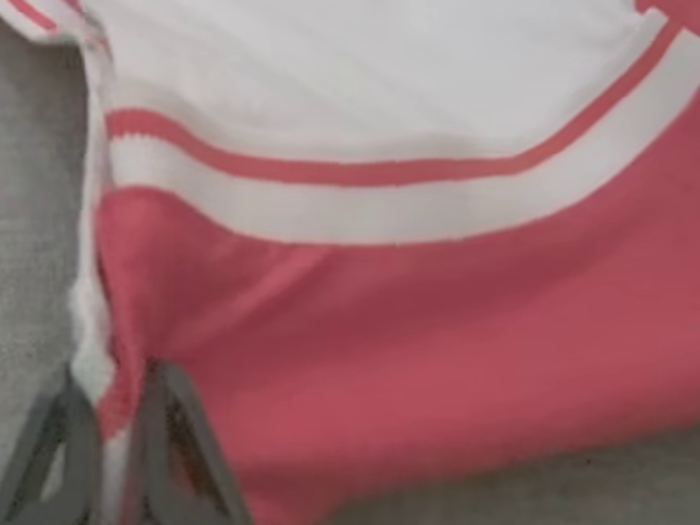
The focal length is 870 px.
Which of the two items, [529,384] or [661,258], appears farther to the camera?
[661,258]

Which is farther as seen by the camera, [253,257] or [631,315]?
[631,315]

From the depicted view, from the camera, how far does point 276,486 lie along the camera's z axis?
0.118 meters

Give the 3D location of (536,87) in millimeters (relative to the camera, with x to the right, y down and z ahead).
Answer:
(36, -36, 196)

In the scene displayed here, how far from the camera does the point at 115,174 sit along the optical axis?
0.137 meters

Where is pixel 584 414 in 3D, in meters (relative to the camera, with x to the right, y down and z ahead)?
(0.035, 0.024, 0.144)

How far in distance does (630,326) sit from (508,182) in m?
0.033

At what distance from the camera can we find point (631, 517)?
0.144 m

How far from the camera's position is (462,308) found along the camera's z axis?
15.3 cm

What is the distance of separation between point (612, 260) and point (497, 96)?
42 millimetres

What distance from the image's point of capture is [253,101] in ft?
0.543

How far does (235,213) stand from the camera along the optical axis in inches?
5.65

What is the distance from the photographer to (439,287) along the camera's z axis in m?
0.150

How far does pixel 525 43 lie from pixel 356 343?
0.096 metres

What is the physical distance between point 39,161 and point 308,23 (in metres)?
0.067

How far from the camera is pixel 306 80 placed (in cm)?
17.6

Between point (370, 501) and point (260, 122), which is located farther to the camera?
point (260, 122)

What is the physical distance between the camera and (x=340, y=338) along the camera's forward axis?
140mm

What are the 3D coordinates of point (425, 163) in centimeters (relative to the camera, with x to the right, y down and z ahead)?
(1.3, -1.8, 16.8)

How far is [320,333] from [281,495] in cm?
2.9

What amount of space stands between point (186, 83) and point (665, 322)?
9.3 cm
